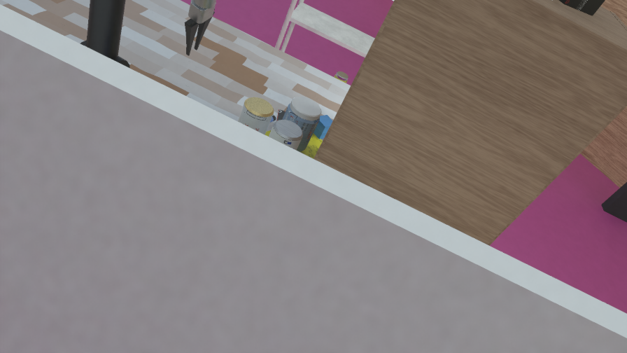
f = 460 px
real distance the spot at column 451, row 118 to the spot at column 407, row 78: 9.3 cm
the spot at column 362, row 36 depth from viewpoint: 220.1 cm
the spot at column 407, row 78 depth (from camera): 70.5 cm
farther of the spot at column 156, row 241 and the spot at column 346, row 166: the spot at column 346, row 166
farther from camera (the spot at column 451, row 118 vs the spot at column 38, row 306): the spot at column 451, row 118
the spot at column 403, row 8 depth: 65.2 cm
